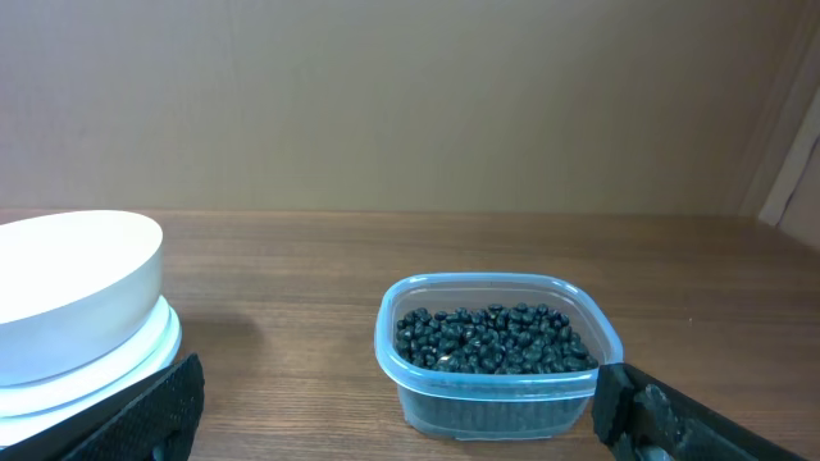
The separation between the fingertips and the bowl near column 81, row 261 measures 40.3 centimeters.
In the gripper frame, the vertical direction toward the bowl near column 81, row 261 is down.
